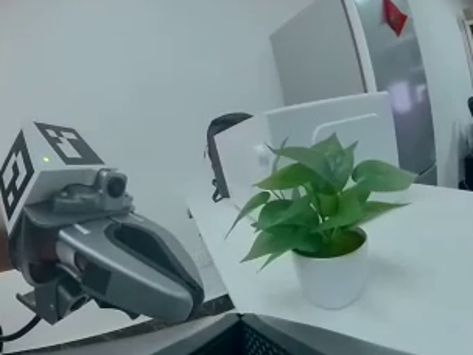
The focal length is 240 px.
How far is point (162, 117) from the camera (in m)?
1.124
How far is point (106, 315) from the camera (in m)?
1.205
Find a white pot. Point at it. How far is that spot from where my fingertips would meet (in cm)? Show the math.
Where the fingertips would meet: at (228, 316), depth: about 10.7 cm
White pot: at (332, 282), depth: about 25.4 cm
Forward = object depth - fingertip depth = 25.4 - 10.7 = 14.7 cm
Right of the fingertips: about 11.0 cm
Down from the fingertips: about 3.6 cm
Straight-line distance = sqrt(forward^2 + right^2 + down^2) = sqrt(14.7^2 + 11.0^2 + 3.6^2) = 18.7 cm
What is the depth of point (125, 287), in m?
0.133
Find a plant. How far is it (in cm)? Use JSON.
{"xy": [311, 212], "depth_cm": 23.8}
